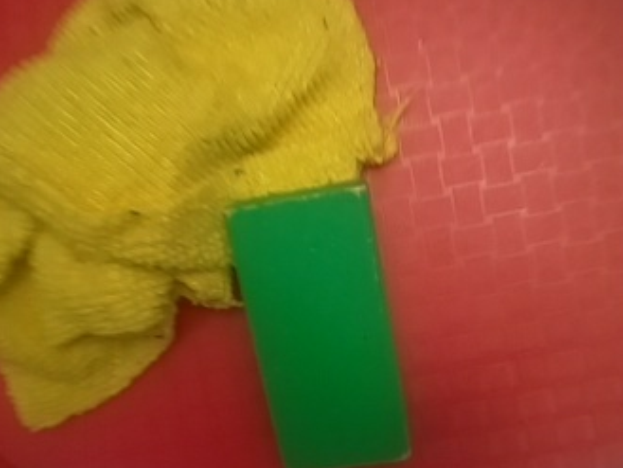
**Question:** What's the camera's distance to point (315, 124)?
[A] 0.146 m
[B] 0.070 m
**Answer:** [A]

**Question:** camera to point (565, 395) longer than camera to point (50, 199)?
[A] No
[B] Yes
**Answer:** [B]

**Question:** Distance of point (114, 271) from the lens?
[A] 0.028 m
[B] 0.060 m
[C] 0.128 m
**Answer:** [C]

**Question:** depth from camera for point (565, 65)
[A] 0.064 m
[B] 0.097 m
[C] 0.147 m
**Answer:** [C]

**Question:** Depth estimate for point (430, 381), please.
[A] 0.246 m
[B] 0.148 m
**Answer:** [B]

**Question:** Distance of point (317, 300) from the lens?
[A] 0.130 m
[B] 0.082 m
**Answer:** [A]

